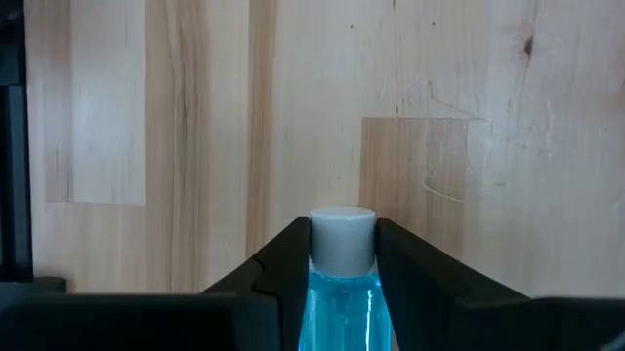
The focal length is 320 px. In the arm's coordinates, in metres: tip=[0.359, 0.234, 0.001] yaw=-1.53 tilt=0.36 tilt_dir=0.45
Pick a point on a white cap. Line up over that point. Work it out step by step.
White cap: at (341, 240)
Where the gripper would land: (343, 230)
Gap right in the picture ≈ 0.000 m
Gap up in the picture ≈ 0.000 m
Picture right, in the arm's axes = (cos(yaw), sin(yaw)) = (cos(-1.53), sin(-1.53)) = (0.041, -0.999)
Picture up, in the arm's axes = (-sin(yaw), cos(yaw)) = (0.999, 0.041)
Move = gap right · picture right + gap up · picture up = 0.000 · (0.041, -0.999) + 0.000 · (0.999, 0.041) = (0.000, 0.000) m
New position = tip + move = (0.359, 0.234) + (0.000, 0.000) = (0.359, 0.234) m
Distance to move = √(0.000² + 0.000²) = 0.000 m
Lined up before the move (within 0.02 m)? 0.000 < 0.02, so yes
